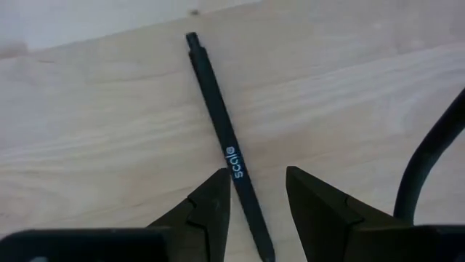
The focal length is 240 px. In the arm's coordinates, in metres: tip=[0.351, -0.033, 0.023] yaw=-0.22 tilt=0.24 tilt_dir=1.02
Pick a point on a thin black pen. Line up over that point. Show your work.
Thin black pen: pixel (217, 109)
Spot straight below the gripper: (247, 159)
Error right in the picture ≈ -0.017 m
Error up in the picture ≈ 0.030 m
Picture right, in the arm's axes = (cos(yaw), sin(yaw)) = (cos(-0.22), sin(-0.22)) = (0.976, -0.218)
Picture up, in the arm's axes = (-sin(yaw), cos(yaw)) = (0.218, 0.976)
Move = error right * picture right + error up * picture up = -0.017 * (0.976, -0.218) + 0.030 * (0.218, 0.976) = (-0.010, 0.033) m
Goal = tip + move = (0.351, -0.033) + (-0.010, 0.033) = (0.341, 0.000) m
Distance to move = sqrt((-0.010)^2 + 0.033^2) = 0.034 m
Already lined up (within 0.02 m)? 0.034 >= 0.02, so no
